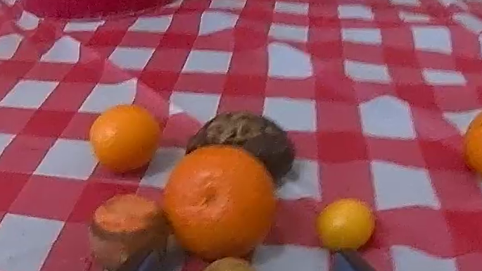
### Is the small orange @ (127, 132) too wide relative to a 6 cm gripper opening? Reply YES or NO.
NO.

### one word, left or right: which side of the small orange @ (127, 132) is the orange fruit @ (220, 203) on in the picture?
right

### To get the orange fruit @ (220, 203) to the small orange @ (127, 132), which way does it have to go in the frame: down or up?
up

